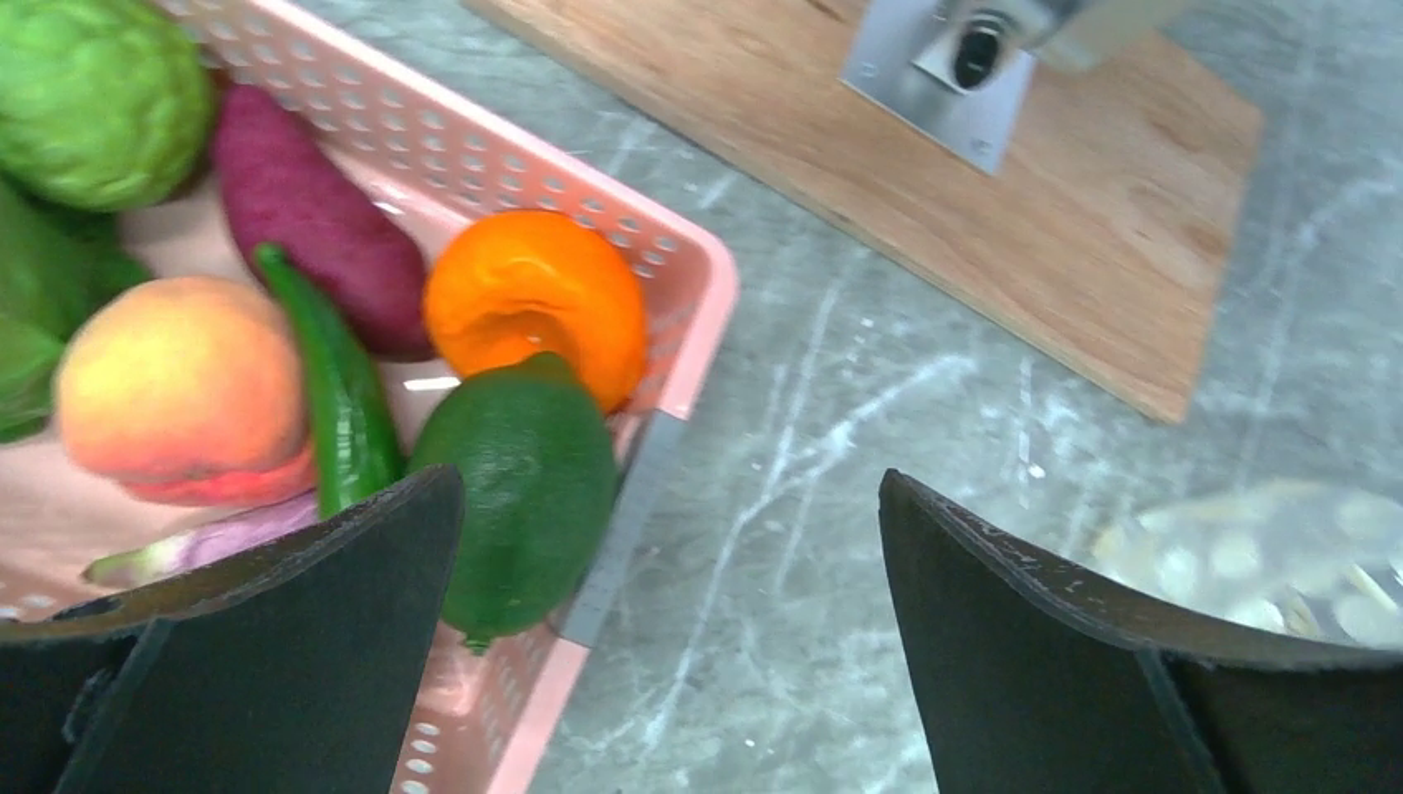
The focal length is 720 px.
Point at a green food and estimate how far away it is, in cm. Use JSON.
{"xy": [518, 429], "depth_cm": 20.6}
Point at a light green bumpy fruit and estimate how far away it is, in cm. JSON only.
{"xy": [105, 78], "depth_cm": 21.4}
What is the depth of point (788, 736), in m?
0.331
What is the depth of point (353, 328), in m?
0.255
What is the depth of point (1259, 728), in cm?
5.1
